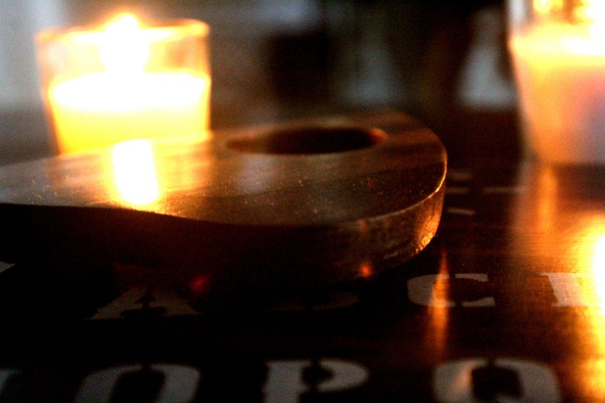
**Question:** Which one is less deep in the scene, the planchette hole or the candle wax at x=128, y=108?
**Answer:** The planchette hole

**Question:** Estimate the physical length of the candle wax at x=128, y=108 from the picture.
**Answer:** 4.7cm

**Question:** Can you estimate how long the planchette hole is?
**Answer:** 4.1cm

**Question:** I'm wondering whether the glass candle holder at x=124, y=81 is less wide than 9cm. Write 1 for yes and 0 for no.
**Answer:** 1

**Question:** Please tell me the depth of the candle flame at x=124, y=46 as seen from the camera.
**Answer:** 31.5cm

